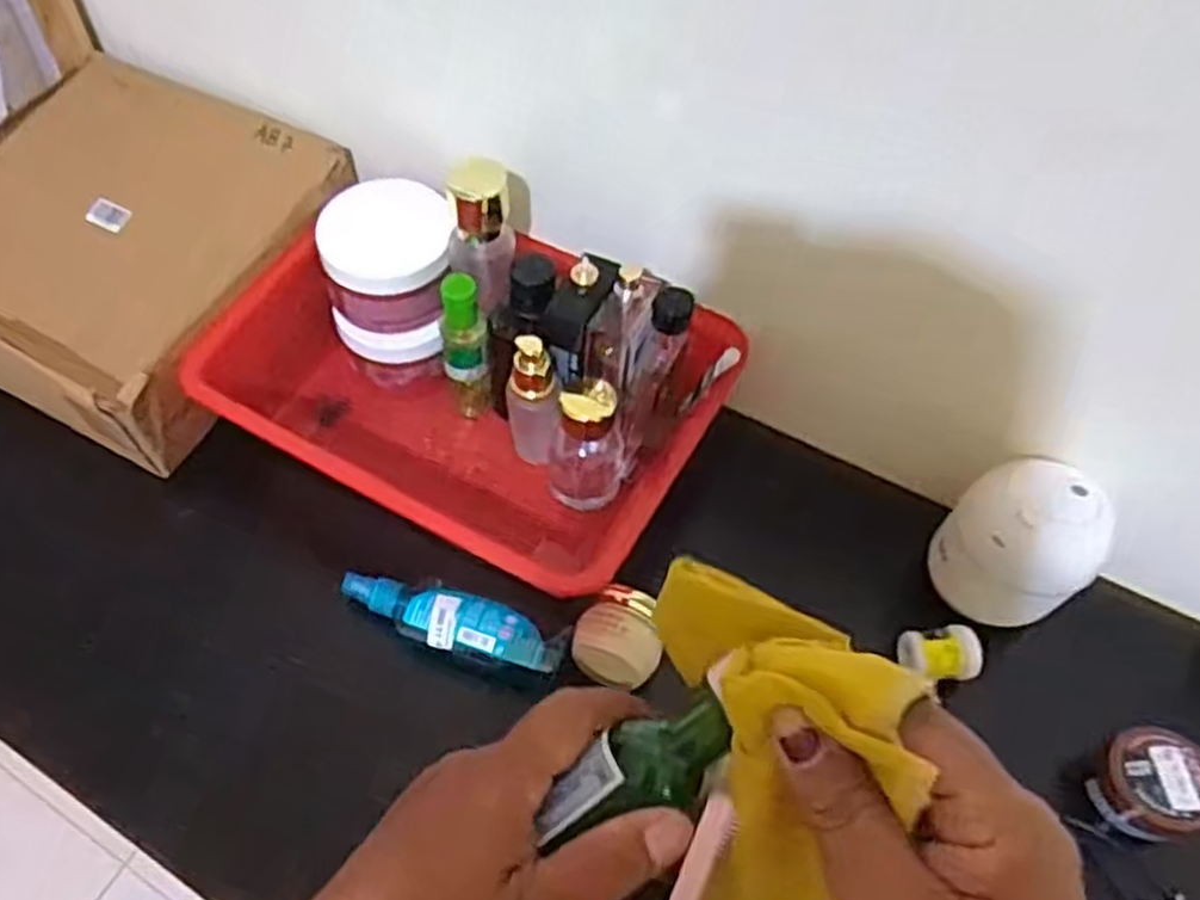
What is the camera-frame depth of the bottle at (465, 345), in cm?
61.4
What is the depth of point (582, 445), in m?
0.562
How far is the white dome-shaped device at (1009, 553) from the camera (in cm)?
51.1
